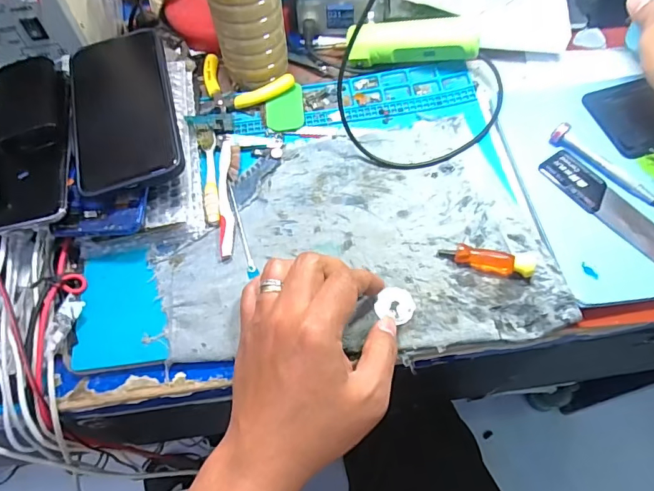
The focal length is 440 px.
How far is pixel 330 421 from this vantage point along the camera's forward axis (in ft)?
0.813

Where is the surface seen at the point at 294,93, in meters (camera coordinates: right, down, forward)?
(-0.031, -0.143, 0.417)

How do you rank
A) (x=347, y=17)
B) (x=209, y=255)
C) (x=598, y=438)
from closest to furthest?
1. (x=209, y=255)
2. (x=347, y=17)
3. (x=598, y=438)

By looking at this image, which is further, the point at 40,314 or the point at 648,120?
the point at 648,120

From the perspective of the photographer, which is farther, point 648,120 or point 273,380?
point 648,120

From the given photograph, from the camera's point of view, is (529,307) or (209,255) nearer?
(529,307)

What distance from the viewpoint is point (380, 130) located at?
40.0 centimetres

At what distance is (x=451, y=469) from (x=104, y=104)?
1.737ft

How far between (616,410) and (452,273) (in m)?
1.031

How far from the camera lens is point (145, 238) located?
1.161ft

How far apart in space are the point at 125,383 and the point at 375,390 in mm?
179

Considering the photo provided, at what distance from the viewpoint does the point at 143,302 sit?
33.0 cm

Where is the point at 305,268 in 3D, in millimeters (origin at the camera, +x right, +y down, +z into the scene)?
(-14, 15, 288)

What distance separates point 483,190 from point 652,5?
201 millimetres

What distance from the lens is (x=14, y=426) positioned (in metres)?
0.308

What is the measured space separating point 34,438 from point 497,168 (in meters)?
0.409

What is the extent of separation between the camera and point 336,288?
0.271m

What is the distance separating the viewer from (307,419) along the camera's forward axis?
0.803 ft

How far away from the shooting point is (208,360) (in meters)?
0.311

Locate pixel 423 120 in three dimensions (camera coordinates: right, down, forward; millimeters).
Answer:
(87, -113, 402)

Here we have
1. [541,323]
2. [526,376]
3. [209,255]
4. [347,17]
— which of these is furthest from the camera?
[526,376]

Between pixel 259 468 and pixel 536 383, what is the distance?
67.7cm

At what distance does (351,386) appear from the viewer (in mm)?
256
